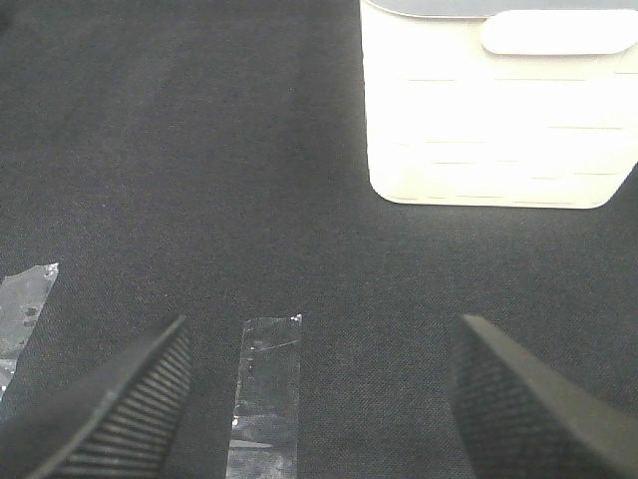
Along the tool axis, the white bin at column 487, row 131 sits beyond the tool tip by 25cm.
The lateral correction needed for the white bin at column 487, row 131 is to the right.
